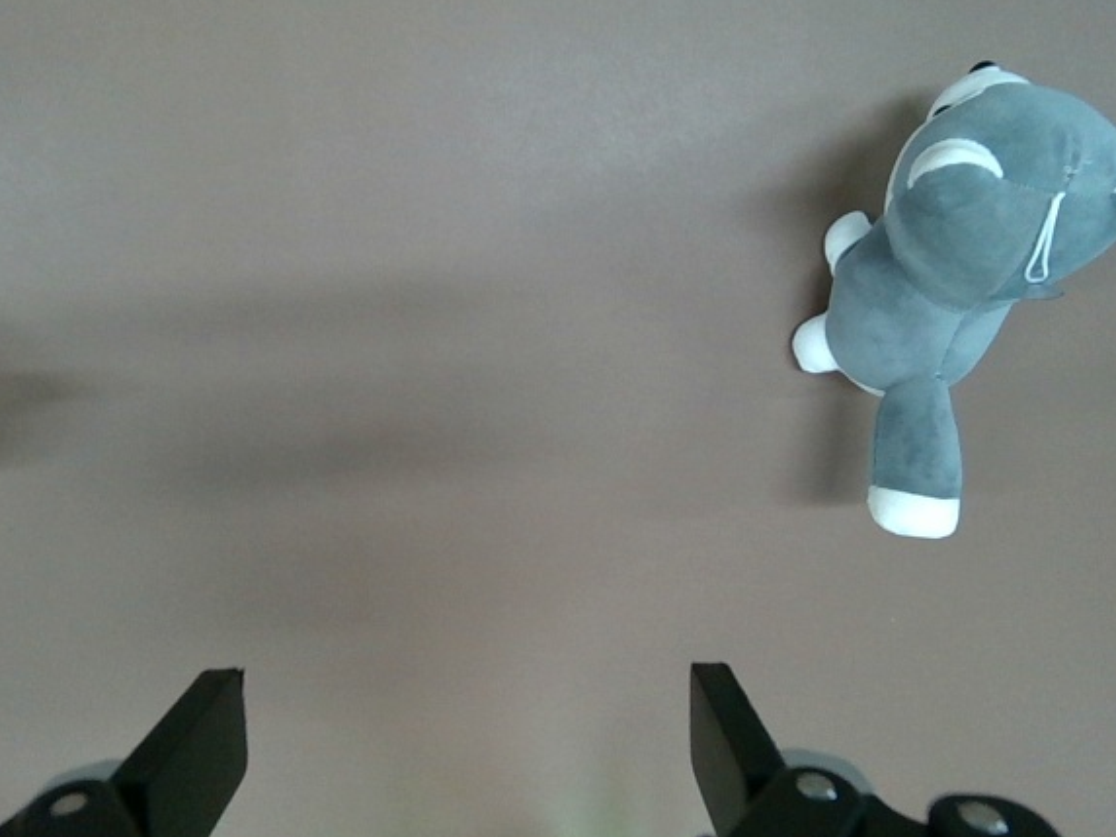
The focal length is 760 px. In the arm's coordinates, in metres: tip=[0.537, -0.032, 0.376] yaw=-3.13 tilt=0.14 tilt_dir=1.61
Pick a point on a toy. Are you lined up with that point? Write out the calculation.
Toy: at (1013, 184)
Where the gripper would land: (494, 350)
Error right in the picture ≈ 0.255 m
Error up in the picture ≈ 0.106 m
Picture right, in the arm's axes = (cos(yaw), sin(yaw)) = (cos(-3.13), sin(-3.13)) = (-1.000, -0.012)
Picture up, in the arm's axes = (-sin(yaw), cos(yaw)) = (0.012, -1.000)
Move = error right · picture right + error up · picture up = 0.255 · (-1.000, -0.012) + 0.106 · (0.012, -1.000) = (-0.254, -0.109) m
Target = tip + move = (0.537, -0.032) + (-0.254, -0.109) = (0.283, -0.141) m
Distance to move = √((-0.254)² + (-0.109)²) = 0.276 m
Lined up (within 0.02 m)? 0.276 ≥ 0.02, so no
